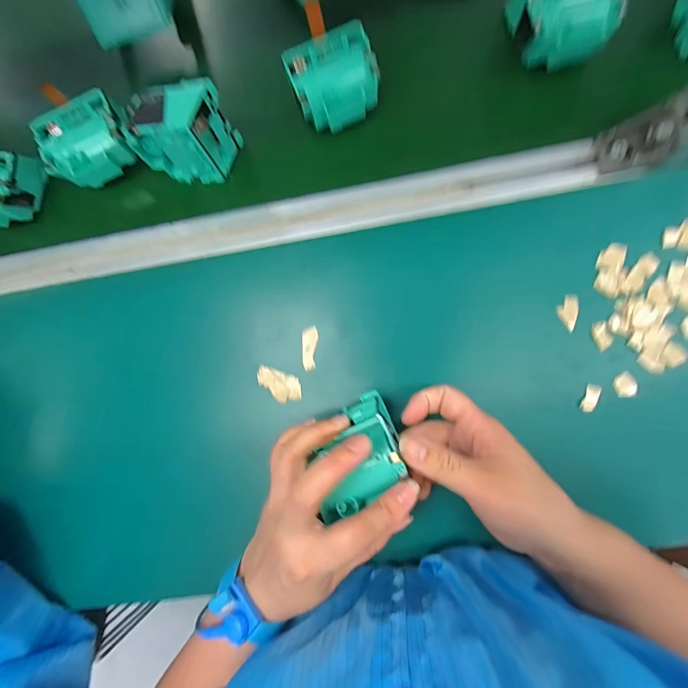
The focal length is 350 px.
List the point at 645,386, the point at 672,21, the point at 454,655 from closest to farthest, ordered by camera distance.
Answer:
the point at 454,655
the point at 645,386
the point at 672,21

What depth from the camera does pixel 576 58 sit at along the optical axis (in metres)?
0.30

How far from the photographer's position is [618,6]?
0.941 ft

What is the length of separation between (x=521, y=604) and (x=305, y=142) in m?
0.40

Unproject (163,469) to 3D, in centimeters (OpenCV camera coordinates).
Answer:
(-22.9, 15.9, 44.7)

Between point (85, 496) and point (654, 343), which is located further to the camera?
point (85, 496)

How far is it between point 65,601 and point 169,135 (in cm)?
41.6

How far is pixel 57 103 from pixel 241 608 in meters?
0.45

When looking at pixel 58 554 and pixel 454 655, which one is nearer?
pixel 454 655

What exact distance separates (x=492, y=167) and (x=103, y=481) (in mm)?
523

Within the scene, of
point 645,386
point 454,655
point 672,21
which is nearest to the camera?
point 454,655

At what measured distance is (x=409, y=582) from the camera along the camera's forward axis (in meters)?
0.24

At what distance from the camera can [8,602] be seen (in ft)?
0.96

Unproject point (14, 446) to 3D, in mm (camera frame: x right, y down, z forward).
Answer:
(-329, 102, 351)

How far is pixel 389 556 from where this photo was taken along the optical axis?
300 mm

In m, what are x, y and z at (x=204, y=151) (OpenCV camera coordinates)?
(-0.121, -0.168, 0.305)

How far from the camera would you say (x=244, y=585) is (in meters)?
0.25

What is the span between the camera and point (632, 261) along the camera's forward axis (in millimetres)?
296

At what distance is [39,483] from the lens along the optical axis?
354mm

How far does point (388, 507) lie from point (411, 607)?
0.06m

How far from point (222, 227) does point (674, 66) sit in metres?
0.44

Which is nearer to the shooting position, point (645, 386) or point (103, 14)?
point (645, 386)

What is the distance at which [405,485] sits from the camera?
8.84 inches
